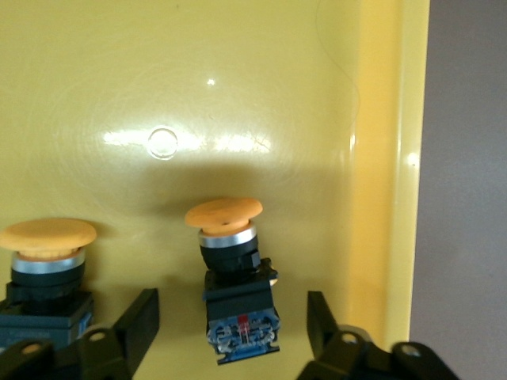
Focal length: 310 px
<question>If the photo were mistakenly rotated 180 degrees and then flipped top-to-bottom, which side of centre would the yellow-capped button near (51,237) be on, right or left?</question>
<answer>right</answer>
<question>Which side of the image is free of the yellow-capped button near (51,237), left or right?</question>
<answer>right</answer>
